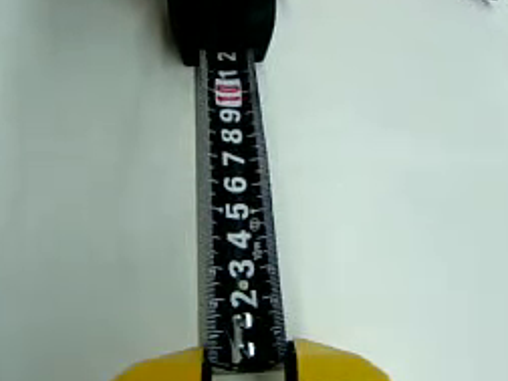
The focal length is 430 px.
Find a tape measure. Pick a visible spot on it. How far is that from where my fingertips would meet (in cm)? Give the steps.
Where the fingertips would meet: pixel (267, 341), depth ≈ 12.5 cm
Tape measure: pixel (244, 339), depth ≈ 11.8 cm
Ahead = object depth - fingertip depth = 11.8 - 12.5 = -0.7 cm
Right of the fingertips ≈ -0.7 cm
Down from the fingertips ≈ -0.5 cm
Total distance = √(ahead² + right² + down²) = √((-0.7)² + (-0.7)² + (-0.5)²) = 1.1 cm
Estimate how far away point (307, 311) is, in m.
0.130
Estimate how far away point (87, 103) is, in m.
0.171
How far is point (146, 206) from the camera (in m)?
0.148
